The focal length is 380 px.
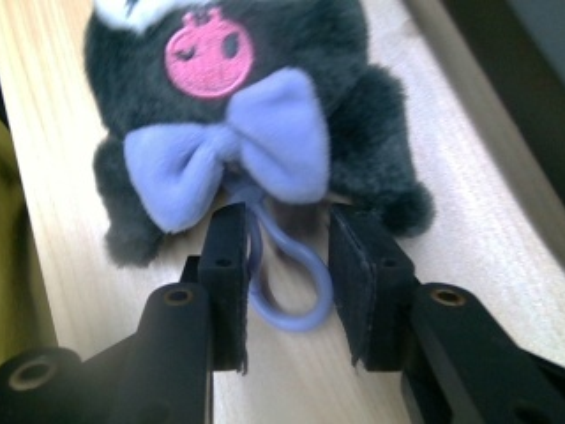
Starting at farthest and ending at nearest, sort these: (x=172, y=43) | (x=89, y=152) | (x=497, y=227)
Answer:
(x=89, y=152), (x=497, y=227), (x=172, y=43)

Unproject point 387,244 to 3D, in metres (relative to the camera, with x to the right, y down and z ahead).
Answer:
(0.021, 0.007, 0.078)

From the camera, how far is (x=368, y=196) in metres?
0.09

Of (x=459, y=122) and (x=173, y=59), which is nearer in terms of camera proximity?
(x=173, y=59)

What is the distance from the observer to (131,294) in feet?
0.43

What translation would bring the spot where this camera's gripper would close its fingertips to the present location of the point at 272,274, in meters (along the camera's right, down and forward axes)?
(-0.004, 0.011, 0.006)

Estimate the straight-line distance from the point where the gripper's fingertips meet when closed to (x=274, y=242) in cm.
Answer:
0.4

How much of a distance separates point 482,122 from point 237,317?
8.5cm

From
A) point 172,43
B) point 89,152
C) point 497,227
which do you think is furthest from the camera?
point 89,152

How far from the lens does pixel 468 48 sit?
111mm

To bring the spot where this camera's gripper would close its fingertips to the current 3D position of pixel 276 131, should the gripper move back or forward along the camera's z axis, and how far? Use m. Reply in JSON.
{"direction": "back", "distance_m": 0.023}

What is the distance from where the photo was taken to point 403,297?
73 mm

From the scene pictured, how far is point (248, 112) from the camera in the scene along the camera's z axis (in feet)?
0.29

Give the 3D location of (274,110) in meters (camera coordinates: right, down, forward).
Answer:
(-0.002, -0.023, 0.089)

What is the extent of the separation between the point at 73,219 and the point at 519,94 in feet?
0.48

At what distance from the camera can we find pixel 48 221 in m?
0.14

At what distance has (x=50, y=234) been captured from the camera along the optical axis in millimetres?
141

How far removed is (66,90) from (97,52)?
71mm

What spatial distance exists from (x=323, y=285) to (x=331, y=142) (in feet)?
0.13

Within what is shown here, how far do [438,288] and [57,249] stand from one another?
0.13 metres

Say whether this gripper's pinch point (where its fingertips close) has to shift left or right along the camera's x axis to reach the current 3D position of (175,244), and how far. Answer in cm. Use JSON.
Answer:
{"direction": "left", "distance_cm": 3.6}

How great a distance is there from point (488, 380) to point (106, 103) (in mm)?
97

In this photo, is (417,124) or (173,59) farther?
(417,124)

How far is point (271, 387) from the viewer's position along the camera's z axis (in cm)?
11.5

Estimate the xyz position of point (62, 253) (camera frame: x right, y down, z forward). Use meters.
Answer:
(-0.083, 0.016, 0.138)

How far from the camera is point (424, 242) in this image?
10.9 centimetres
